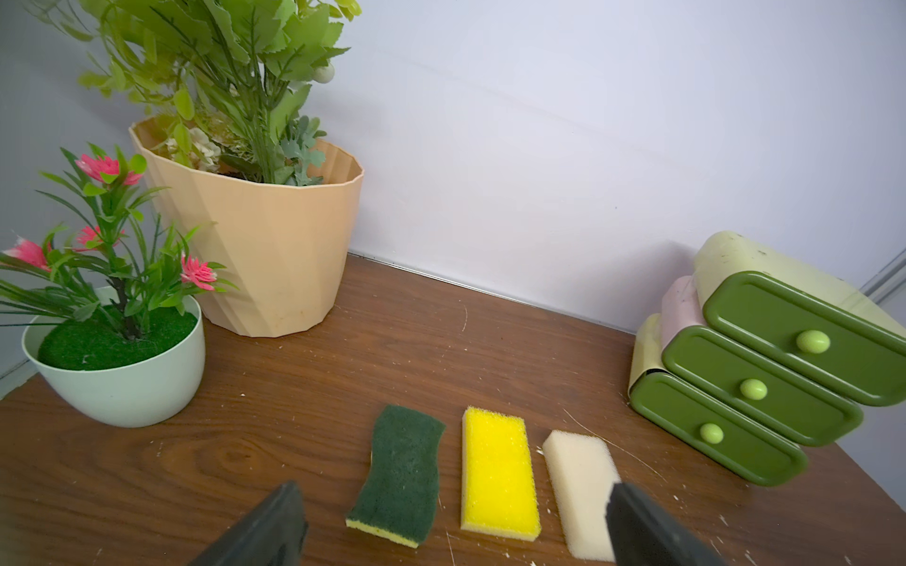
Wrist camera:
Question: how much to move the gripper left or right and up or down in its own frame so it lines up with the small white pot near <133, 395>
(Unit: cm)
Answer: Left: 24.1 cm, down: 7.6 cm.

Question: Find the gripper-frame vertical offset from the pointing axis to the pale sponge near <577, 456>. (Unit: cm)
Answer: Down: 20.3 cm.

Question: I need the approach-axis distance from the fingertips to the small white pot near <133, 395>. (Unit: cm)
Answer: 12.3 cm.

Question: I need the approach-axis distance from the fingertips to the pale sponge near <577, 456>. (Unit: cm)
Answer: 17.5 cm.

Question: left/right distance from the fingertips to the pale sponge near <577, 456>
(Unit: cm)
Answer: Right: 13.5 cm.

